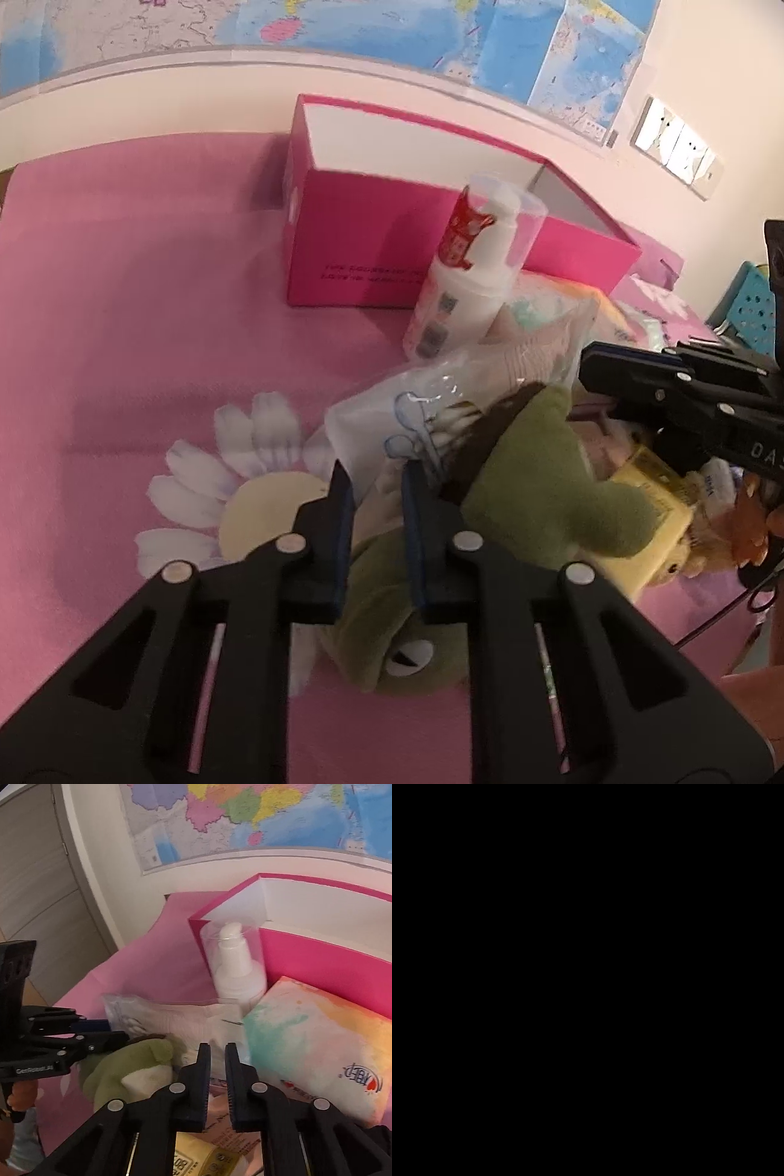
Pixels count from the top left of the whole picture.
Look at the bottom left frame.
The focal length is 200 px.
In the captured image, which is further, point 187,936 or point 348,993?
point 187,936

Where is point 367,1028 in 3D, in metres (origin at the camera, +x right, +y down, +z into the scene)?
(0.114, 0.031, 0.095)

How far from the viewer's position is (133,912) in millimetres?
934

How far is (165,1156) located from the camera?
40 millimetres

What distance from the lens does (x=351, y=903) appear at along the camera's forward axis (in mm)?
209

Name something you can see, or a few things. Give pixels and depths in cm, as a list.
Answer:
- pastel tissue pack (321, 1052): 9.7 cm
- frog (126, 1062): 12.9 cm
- white pump bottle (237, 970): 14.6 cm
- yellow wipes pack (204, 1169): 7.3 cm
- open pink box (347, 964): 11.7 cm

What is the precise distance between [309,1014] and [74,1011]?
21.8cm

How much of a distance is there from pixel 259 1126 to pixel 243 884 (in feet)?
0.970

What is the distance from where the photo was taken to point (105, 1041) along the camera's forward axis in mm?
148

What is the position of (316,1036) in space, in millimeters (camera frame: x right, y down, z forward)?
(75, 34, 106)

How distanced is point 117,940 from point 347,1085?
1.466 m

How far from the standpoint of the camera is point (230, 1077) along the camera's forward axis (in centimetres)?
8.2

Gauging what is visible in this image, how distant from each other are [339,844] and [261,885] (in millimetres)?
155

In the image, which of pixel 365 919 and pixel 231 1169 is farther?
pixel 365 919

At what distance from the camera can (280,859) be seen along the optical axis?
29.1 cm

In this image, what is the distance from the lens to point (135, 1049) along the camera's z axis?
0.447ft

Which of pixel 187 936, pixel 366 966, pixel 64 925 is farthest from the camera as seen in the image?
pixel 64 925

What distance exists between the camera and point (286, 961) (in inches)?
6.28
